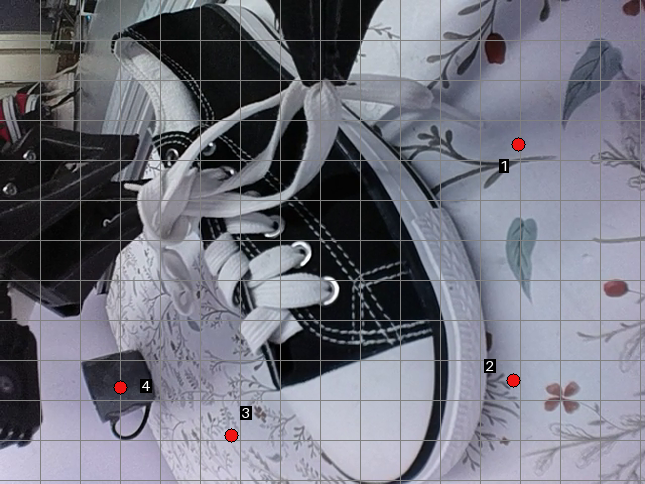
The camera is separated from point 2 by 10.4 cm.
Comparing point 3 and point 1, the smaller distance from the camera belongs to point 1.
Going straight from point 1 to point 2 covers 8.1 cm.
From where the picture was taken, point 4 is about 36.8 cm away.
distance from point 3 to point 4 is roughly 21.4 cm
